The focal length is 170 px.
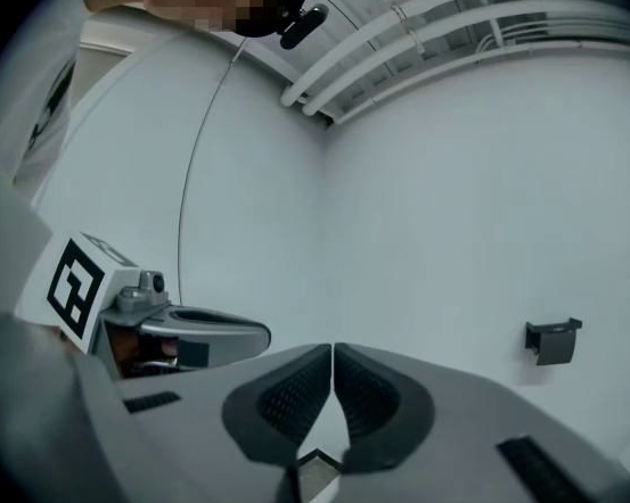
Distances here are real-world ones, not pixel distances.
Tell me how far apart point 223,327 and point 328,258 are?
98.0 cm

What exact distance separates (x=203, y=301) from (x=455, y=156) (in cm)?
127.5

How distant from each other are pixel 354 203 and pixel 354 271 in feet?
1.365

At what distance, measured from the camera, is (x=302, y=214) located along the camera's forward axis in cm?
108.6

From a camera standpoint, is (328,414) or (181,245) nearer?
(181,245)

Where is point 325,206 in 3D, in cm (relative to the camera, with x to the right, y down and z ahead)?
(7.1, -32.1, 120.3)

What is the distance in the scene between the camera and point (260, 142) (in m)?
0.931

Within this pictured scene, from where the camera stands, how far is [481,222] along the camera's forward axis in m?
0.489

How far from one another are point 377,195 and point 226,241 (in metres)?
0.805

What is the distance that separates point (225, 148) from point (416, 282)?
1.125 m

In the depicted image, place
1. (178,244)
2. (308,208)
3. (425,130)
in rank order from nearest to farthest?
(178,244) < (425,130) < (308,208)

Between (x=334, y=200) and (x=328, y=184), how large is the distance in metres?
0.170

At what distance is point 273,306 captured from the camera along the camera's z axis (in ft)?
2.779

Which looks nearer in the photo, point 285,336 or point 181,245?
point 181,245

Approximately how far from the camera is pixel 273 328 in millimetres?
821

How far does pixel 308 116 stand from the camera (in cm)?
129.3

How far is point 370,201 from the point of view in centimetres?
92.0

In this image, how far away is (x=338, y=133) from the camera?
1.279 m

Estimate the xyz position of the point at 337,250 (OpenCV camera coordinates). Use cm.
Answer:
(13.7, -0.4, 102.8)

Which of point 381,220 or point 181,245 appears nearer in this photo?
point 181,245

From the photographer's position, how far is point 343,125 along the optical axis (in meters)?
1.263

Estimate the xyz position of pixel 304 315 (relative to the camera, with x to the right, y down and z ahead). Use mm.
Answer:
(-64, 376, 968)

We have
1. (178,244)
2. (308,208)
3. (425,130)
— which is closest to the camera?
(178,244)
